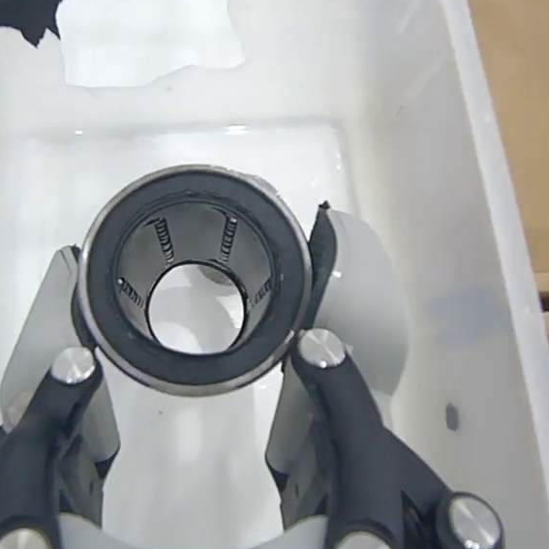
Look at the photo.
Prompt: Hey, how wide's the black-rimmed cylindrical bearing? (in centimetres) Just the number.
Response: 5.1

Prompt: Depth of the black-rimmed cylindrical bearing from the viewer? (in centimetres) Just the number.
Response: 11.1

